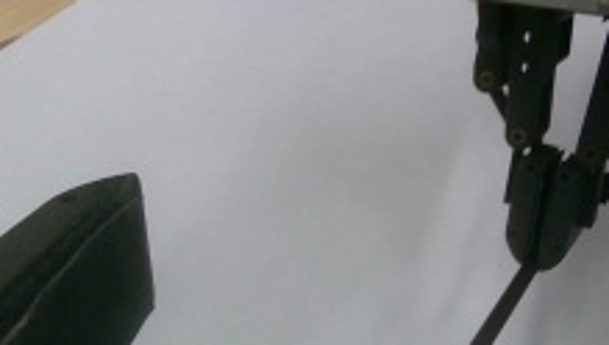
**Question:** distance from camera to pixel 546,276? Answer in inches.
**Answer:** The depth of pixel 546,276 is 10.9 in.

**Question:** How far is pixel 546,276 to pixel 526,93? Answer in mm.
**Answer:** As the crow flies, pixel 546,276 to pixel 526,93 is 120 mm.

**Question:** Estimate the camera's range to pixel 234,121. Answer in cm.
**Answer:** The camera is separated from pixel 234,121 by 37.4 cm.

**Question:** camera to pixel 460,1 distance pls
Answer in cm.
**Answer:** Pixel 460,1 appears at a camera distance of 46.6 cm.

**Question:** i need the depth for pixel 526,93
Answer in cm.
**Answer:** The z-distance from the camera to pixel 526,93 is 19.2 cm.

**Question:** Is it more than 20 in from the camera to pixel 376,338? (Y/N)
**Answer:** N

